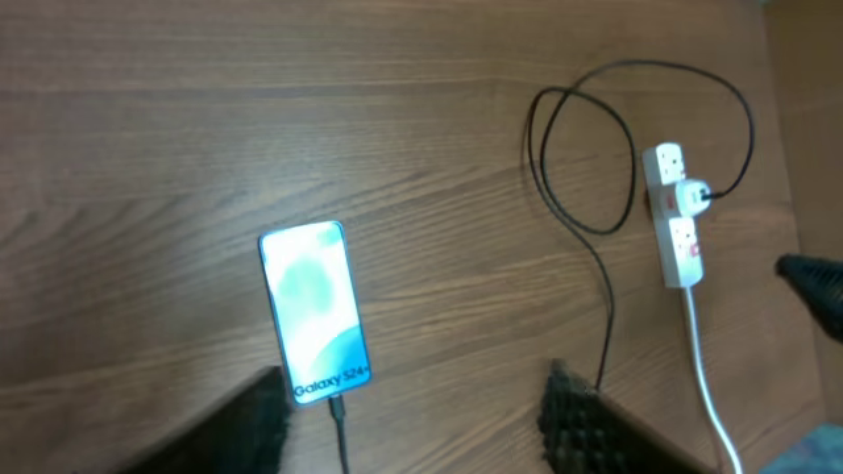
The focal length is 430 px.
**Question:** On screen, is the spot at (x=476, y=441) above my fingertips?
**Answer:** No.

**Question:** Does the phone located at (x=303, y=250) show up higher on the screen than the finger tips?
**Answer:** Yes.

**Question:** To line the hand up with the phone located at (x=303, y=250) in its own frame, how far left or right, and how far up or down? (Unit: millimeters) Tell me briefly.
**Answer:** Shift 109 millimeters to the left and 111 millimeters down.

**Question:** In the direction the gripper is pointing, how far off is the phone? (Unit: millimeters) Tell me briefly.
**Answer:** The phone: 275 millimeters.

